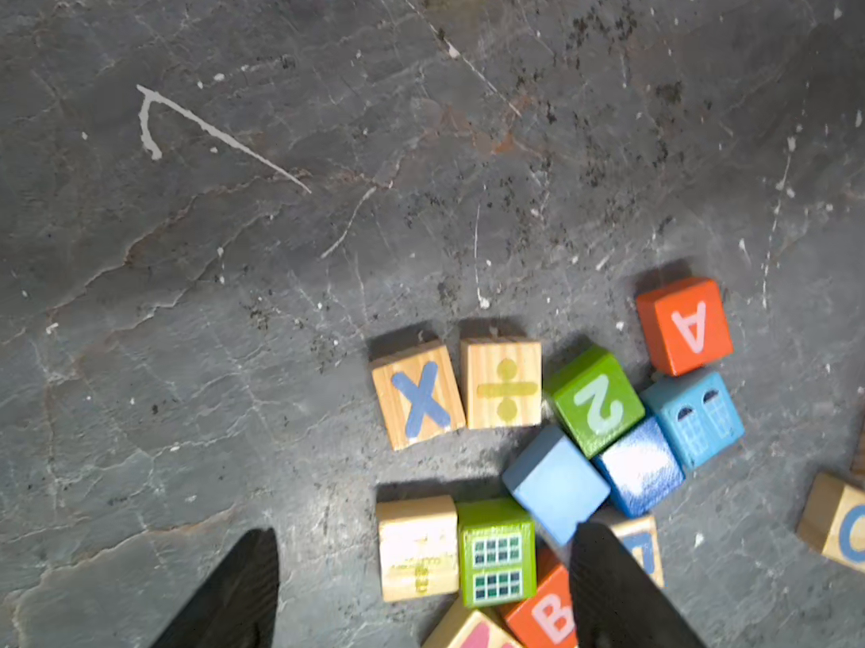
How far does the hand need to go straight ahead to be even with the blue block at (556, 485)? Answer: 8.5 centimeters
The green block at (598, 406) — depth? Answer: 20.8 centimeters
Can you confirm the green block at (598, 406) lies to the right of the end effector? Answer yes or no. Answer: yes
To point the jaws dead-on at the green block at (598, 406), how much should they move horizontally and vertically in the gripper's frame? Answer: right: 6.8 centimeters, then down: 5.3 centimeters
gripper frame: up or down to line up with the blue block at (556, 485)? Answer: down
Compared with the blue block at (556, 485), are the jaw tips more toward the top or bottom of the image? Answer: bottom
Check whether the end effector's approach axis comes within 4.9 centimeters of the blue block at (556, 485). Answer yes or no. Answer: no
